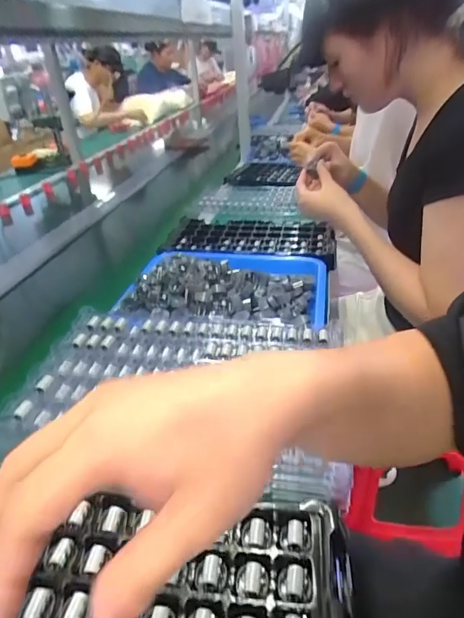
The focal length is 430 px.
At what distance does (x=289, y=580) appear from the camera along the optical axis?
0.33 m

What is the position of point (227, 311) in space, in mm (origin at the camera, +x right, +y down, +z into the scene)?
(-7, 4, 637)

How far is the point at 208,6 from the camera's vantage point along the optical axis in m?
1.15

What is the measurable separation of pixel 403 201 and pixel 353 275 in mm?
529

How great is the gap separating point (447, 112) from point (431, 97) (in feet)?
0.25

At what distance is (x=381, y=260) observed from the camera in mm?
704

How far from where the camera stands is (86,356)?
1.789ft

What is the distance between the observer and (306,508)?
0.38 meters

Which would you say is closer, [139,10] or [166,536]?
[166,536]

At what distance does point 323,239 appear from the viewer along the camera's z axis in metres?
0.92

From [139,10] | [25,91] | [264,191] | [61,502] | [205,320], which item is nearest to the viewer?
[61,502]

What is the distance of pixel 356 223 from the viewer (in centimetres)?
69.9

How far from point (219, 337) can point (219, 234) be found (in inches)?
17.06

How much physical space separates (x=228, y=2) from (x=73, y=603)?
150.7 cm

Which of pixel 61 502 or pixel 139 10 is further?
pixel 139 10

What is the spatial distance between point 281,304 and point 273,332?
10.3 centimetres

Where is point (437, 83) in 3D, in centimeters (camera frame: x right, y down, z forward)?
(31.5, -34.5, 65.5)

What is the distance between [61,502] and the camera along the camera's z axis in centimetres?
16.6

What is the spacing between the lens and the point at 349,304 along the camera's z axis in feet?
3.31

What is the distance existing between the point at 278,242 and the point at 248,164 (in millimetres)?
671

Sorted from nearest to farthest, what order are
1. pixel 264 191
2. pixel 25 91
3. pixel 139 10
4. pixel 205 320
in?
pixel 205 320 → pixel 139 10 → pixel 264 191 → pixel 25 91

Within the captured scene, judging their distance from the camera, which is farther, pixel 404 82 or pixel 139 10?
pixel 139 10

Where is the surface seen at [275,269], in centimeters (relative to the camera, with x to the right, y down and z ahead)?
(8.7, -8.0, 85.1)
